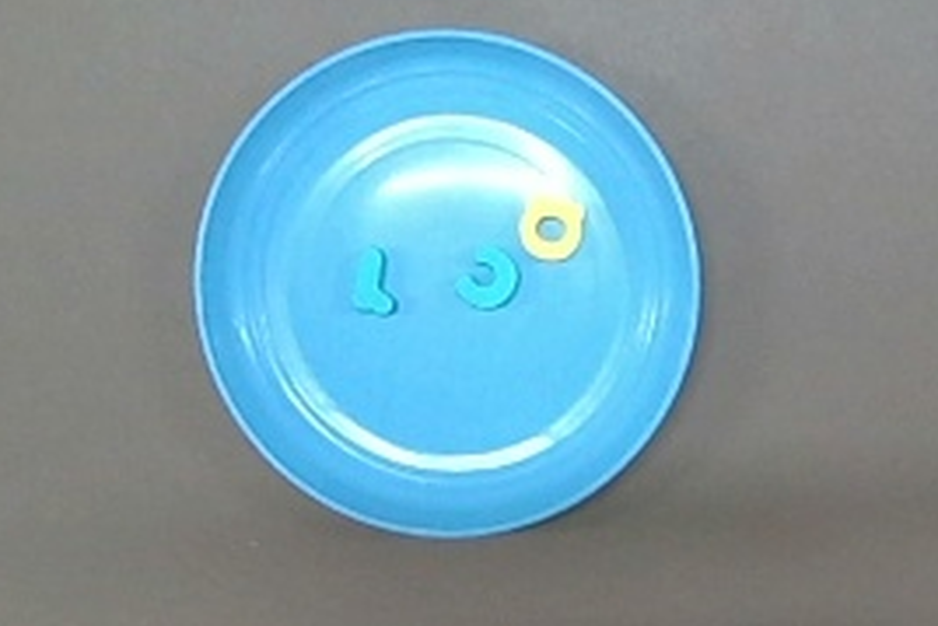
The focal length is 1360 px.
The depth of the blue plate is 0.545 m.
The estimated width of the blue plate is 0.198 m.
